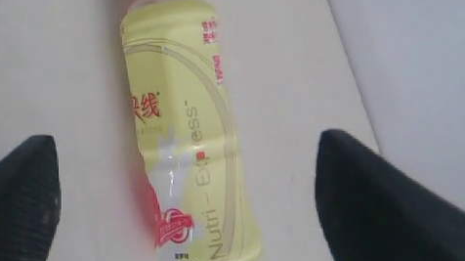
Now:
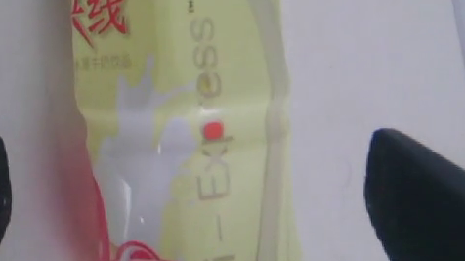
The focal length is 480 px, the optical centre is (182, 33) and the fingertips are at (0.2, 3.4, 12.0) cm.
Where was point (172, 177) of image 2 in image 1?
[185, 177]
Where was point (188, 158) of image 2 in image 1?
[190, 168]
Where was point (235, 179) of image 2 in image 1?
[212, 175]
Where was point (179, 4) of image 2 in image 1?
[180, 102]
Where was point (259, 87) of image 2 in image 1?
[219, 133]
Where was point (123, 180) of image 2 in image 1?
[163, 181]
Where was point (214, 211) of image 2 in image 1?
[204, 190]
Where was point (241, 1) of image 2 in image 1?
[207, 97]
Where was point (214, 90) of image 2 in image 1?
[199, 137]
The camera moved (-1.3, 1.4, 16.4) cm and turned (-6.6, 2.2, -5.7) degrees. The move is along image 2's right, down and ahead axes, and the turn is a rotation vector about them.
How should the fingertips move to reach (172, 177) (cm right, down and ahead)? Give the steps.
Same point in image 1: (185, 177)
Lens distortion: small
Without the rotation = (185, 177) rotated by (6.6, -2.2, 5.7) degrees = (155, 117)
Disparity in y = 117 - 177 = -60 px
Pixels from centre = 117 - 33 = 84 px
Depth = (focal length * move down - pixels from centre * move ahead) / disparity = (480 * 1.4 - 84 * 16.4) / (-60) = (672 - 1377.6) / (-60) = -705.6 / (-60) = 11.8 cm
Right of the camera = (x - centre x) * depth / focal length = (172 - 182) * 11.8 / 480 = -0.2 cm
Down from the camera = (y - centre y) * depth / focal length = (177 - 33) * 11.8 / 480 = 3.5 cm
Offset = (right, down, depth) - fingertips = (-0.2, 3.5, 11.8) - (0.2, 3.4, 12.0) = (-0.4, 0.1, -0.2) cm
Between the fingers? yes
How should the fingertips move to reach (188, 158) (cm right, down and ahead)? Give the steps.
Same point in image 1: (190, 168)
Lens distortion: small
Without the rotation = (190, 168) rotated by (6.6, -2.2, 5.7) degrees = (161, 109)
Disparity in y = 109 - 158 = -49 px
Pixels from centre = 109 - 33 = 76 px
Depth = (focal length * move down - pixels from centre * move ahead) / disparity = (480 * 1.4 - 76 * 16.4) / (-49) = (672 - 1246.4) / (-49) = -574.4 / (-49) = 11.7 cm
Right of the camera = (x - centre x) * depth / focal length = (188 - 182) * 11.7 / 480 = 0.1 cm
Down from the camera = (y - centre y) * depth / focal length = (158 - 33) * 11.7 / 480 = 3.0 cm
Offset = (right, down, depth) - fingertips = (0.1, 3.0, 11.7) - (0.2, 3.4, 12.0) = (-0.1, -0.4, -0.3) cm
Between the fingers? yes
